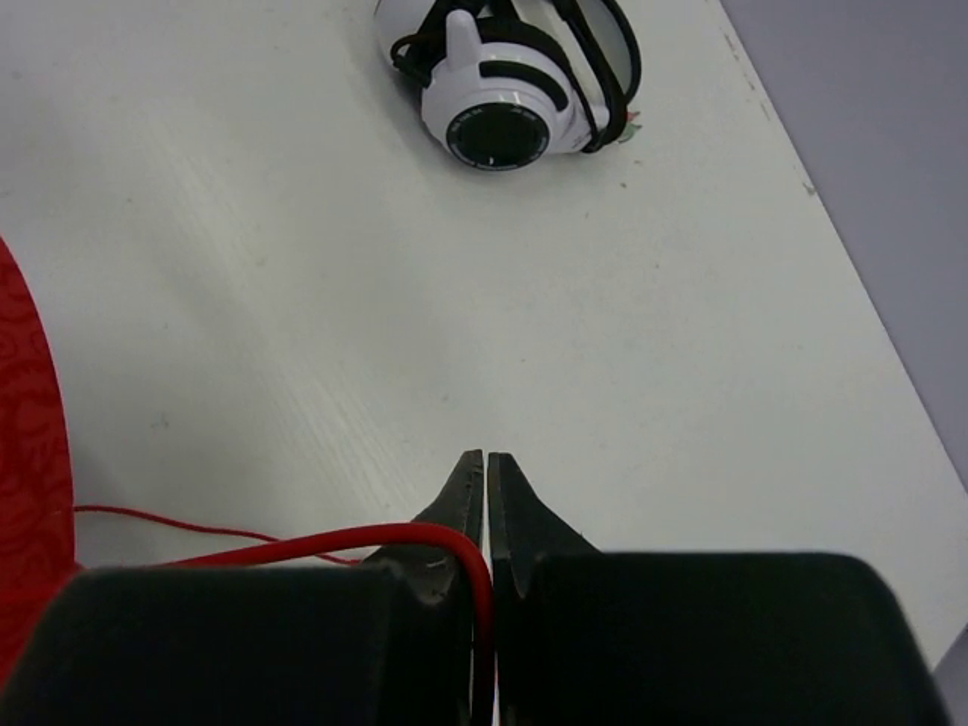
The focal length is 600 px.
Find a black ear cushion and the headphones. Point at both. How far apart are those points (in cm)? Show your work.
Black ear cushion: pixel (495, 29), depth: about 33.8 cm
Headphones: pixel (505, 105), depth: about 34.8 cm
Gap in the image plane: about 4.0 cm
Depth gap = 34.8 - 33.8 = 1.0 cm
Straight-line distance = sqrt(gap in the image plane^2 + depth gap^2) = sqrt(4.0^2 + 1.0^2) = 4.1 cm
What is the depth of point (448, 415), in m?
0.396
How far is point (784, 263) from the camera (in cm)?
53.6
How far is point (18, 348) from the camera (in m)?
0.125
